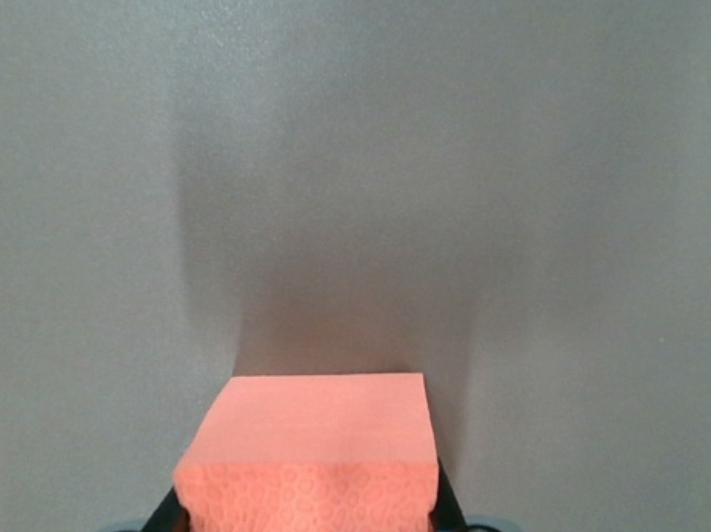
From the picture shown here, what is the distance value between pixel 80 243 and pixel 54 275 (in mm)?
13

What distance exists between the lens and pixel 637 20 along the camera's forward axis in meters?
0.17

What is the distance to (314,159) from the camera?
0.17 metres

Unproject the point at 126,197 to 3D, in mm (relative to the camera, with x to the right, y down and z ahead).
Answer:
(-68, -20, 176)

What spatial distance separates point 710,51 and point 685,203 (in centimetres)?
4.4

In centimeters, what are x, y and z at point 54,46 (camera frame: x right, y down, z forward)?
(-8.6, -6.3, 16.9)

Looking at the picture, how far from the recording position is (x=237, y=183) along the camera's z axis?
176 mm

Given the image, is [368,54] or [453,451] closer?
[368,54]

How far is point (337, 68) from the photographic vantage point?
0.558 feet

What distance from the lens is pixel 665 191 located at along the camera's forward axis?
0.18 m

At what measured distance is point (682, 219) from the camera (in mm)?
177

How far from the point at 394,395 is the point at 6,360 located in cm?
12.2

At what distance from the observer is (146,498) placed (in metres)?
0.19

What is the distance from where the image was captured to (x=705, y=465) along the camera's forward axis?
0.19m

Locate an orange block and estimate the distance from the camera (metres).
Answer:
(308,463), 0.123 metres

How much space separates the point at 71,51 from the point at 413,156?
10.3 cm
